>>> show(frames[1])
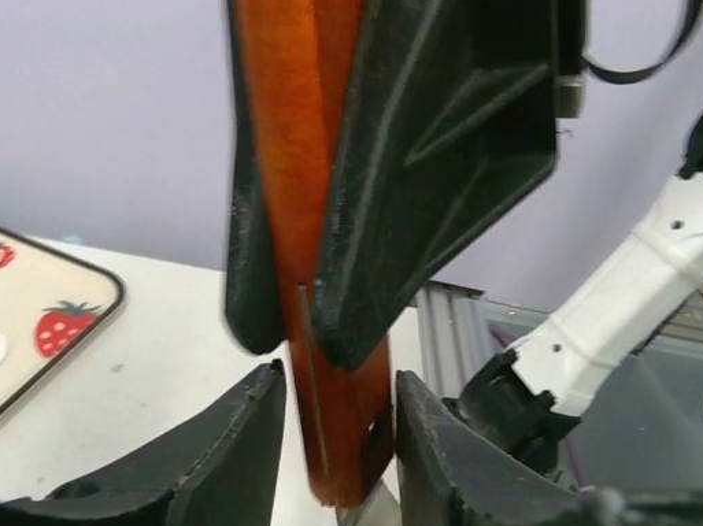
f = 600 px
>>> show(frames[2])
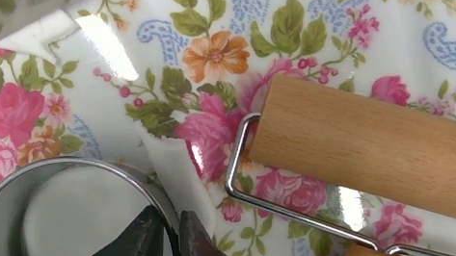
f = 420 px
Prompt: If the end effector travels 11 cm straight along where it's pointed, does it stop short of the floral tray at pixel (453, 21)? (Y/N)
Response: N

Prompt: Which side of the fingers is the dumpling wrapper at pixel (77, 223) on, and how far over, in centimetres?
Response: left by 3.8

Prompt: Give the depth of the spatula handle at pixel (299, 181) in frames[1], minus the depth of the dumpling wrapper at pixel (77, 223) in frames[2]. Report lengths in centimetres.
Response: -6.3

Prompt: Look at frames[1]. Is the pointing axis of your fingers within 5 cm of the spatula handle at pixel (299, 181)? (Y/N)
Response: N

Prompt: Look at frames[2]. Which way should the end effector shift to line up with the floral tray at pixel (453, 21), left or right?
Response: right

